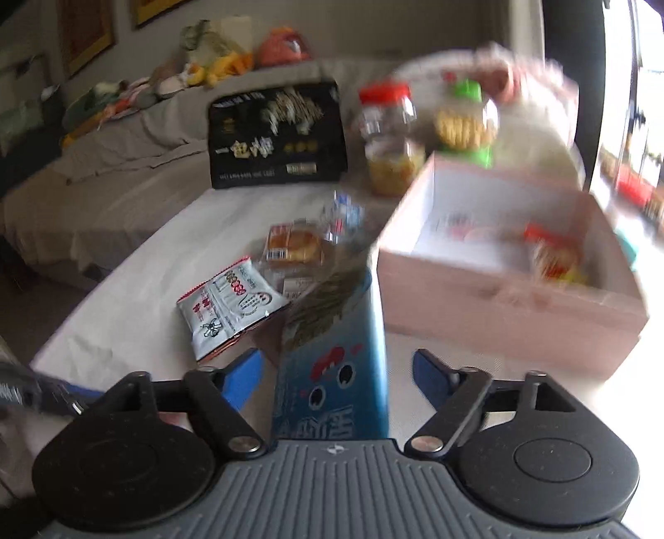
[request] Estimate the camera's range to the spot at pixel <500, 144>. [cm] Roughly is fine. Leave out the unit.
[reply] 35
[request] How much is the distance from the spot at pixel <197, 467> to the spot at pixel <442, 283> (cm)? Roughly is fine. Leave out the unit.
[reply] 17
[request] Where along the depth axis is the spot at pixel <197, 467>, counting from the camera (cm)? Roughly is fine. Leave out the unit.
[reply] 5
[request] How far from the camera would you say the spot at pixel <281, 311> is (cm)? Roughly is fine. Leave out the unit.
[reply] 24
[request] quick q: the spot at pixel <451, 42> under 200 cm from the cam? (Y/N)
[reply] Y.
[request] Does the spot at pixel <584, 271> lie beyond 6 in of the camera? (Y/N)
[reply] Y.
